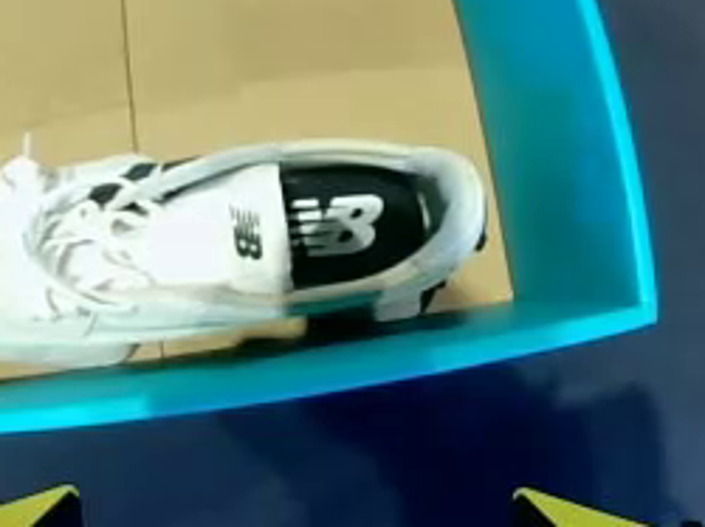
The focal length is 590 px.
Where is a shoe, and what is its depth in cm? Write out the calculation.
Location: (94, 260)
Edge pixels: (197, 158), (206, 333)
Size in the image = √((206 − 197)² + (333 − 158)²) = 175 px
Actual size ≈ 7.3 cm
Depth = focal length × actual size ÷ size in the image = 590 × 7.3 ÷ 175 = 24.6 cm
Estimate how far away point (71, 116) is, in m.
0.334
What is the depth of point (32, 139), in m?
0.332
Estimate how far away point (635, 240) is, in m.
0.210
